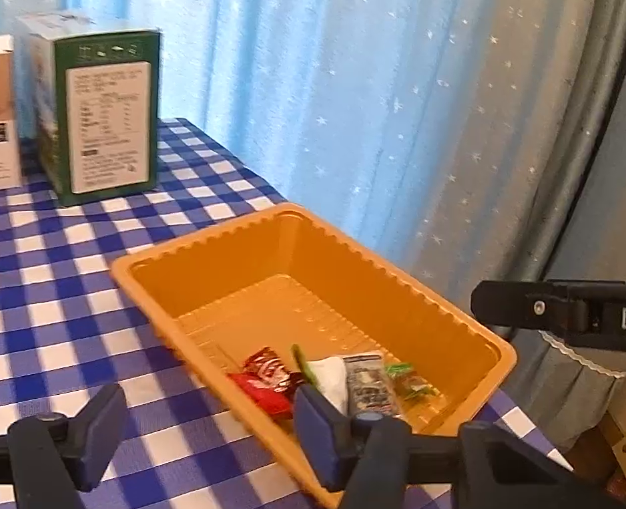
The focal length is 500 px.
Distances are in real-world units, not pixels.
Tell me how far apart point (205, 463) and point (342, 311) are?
20.9 centimetres

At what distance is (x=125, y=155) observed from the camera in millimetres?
548

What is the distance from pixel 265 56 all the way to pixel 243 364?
2.197ft

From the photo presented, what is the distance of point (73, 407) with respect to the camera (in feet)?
1.06

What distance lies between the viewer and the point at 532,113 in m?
1.09

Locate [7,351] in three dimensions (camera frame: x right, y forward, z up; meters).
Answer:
(-0.246, 0.345, -0.079)

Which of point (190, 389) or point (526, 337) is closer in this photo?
point (190, 389)

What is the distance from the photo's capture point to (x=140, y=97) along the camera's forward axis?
0.52m

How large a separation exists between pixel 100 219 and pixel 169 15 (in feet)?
1.37

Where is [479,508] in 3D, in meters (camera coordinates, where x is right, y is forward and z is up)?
(0.027, 0.066, -0.037)

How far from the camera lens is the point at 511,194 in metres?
1.19

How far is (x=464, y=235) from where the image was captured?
51.29 inches

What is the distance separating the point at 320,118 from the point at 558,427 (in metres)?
1.07

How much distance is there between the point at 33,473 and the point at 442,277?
4.512ft

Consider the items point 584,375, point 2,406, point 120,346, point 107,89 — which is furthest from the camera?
point 584,375

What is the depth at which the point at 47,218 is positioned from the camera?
50.2cm

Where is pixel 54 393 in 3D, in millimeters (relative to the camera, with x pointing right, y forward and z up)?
(-191, 328, -106)

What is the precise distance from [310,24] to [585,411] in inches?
47.65

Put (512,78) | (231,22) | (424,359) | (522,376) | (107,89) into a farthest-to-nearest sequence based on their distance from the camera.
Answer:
(522,376), (512,78), (231,22), (107,89), (424,359)

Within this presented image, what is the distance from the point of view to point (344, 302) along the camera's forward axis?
47.5 cm

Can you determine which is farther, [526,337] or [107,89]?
[526,337]

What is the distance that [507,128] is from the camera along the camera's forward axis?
3.746 feet

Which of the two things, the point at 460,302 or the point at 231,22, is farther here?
the point at 460,302
